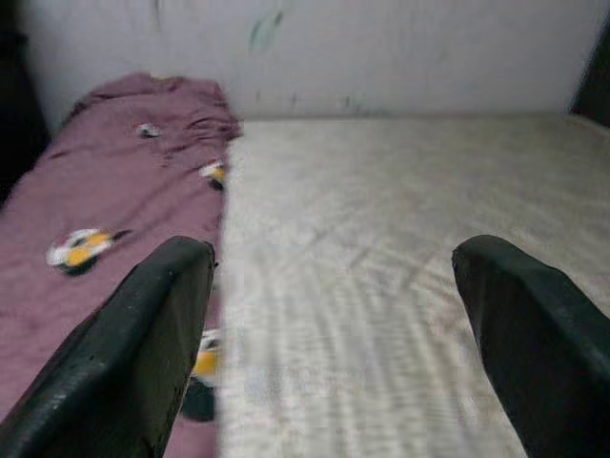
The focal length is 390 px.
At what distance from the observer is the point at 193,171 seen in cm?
88.7

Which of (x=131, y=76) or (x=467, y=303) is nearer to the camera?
(x=467, y=303)

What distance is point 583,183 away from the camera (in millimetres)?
954

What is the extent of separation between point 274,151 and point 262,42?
1.194ft

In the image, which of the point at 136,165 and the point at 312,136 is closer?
the point at 136,165

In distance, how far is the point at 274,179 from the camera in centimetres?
92.5

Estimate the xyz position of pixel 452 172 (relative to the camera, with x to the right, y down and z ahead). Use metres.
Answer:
(0.369, -0.138, 0.982)

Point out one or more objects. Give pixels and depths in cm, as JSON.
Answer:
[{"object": "blanket", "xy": [106, 219], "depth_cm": 73.1}, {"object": "mattress", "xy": [381, 239], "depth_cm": 73.5}]

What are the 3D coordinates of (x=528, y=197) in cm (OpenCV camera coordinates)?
(51.0, -6.9, 89.1)

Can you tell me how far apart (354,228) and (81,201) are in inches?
21.73

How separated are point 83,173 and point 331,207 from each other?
556mm

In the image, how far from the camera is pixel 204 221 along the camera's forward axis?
2.429ft

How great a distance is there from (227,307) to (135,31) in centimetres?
92.0

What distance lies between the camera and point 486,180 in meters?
0.948

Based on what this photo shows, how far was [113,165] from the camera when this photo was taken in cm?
88.4

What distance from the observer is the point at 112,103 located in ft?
3.489

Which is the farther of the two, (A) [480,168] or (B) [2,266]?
(A) [480,168]

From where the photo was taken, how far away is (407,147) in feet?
3.647
